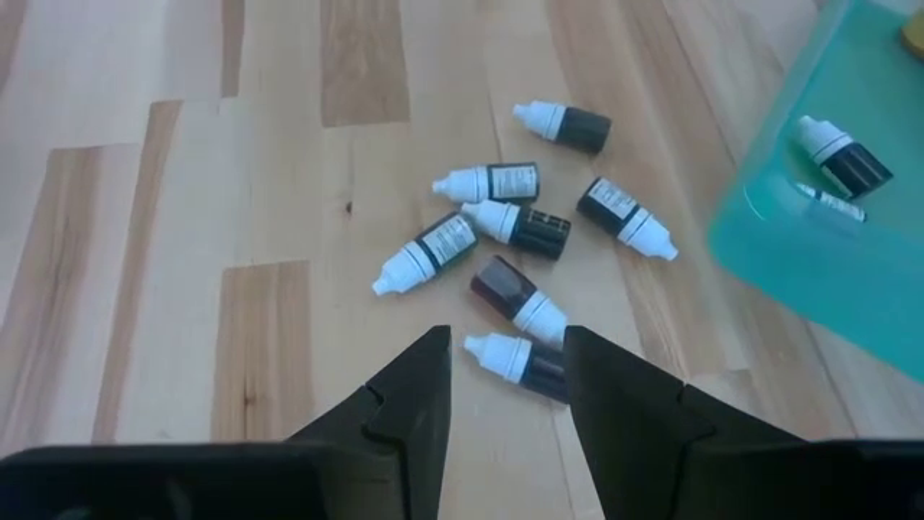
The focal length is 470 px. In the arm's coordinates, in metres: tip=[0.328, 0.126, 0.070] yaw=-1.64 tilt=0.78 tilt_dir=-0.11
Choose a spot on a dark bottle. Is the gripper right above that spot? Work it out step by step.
Dark bottle: at (524, 228)
Spot straight below the gripper: (480, 395)
Error right in the image ≈ 0.018 m
Error up in the image ≈ 0.068 m
Image right, in the arm's axes = (cos(yaw), sin(yaw)) = (cos(-1.64), sin(-1.64)) = (-0.069, -0.998)
Image up, in the arm's axes = (-sin(yaw), cos(yaw)) = (0.998, -0.069)
Move = error right × image right + error up × image up = 0.018 × (-0.069, -0.998) + 0.068 × (0.998, -0.069) = (0.067, -0.023) m
Target = tip + move = (0.328, 0.126) + (0.067, -0.023) = (0.395, 0.103) m
Length of the move = √(0.067² + (-0.023)²) = 0.071 m
Lined up (within 0.02 m)? 0.071 ≥ 0.02, so no
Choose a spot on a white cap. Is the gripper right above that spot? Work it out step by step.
White cap: at (501, 351)
Spot straight below the gripper: (480, 395)
Error right in the image ≈ 0.007 m
Error up in the image ≈ 0.015 m
Image right, in the arm's axes = (cos(yaw), sin(yaw)) = (cos(-1.64), sin(-1.64)) = (-0.069, -0.998)
Image up, in the arm's axes = (-sin(yaw), cos(yaw)) = (0.998, -0.069)
Move = error right × image right + error up × image up = 0.007 × (-0.069, -0.998) + 0.015 × (0.998, -0.069) = (0.014, -0.008) m
Target = tip + move = (0.328, 0.126) + (0.014, -0.008) = (0.342, 0.118) m
Length of the move = √(0.014² + (-0.008)²) = 0.016 m
Lined up (within 0.02 m)? 0.016 < 0.02, so yes
